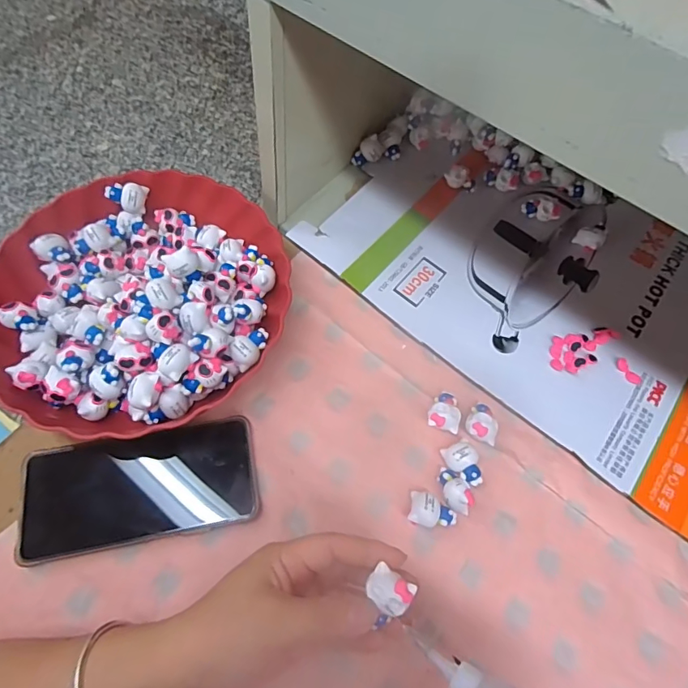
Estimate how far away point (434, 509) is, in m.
0.336
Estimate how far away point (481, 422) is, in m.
0.374
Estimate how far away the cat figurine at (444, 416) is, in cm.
38.1
